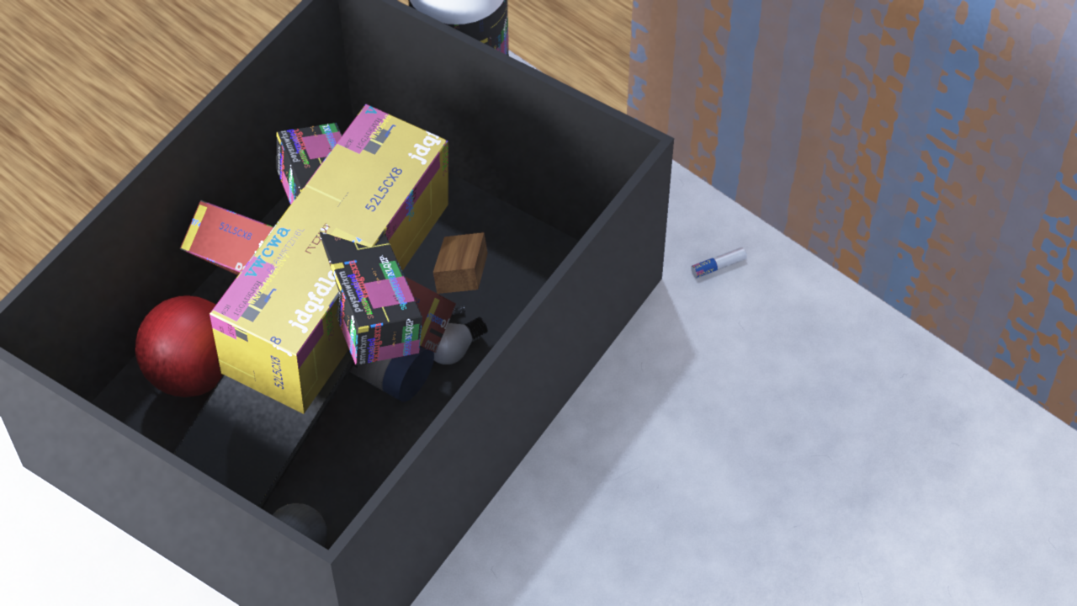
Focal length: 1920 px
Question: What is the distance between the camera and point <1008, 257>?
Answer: 6 ft

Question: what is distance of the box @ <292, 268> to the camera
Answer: 4 ft

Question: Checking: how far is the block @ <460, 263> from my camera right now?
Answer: 4 ft

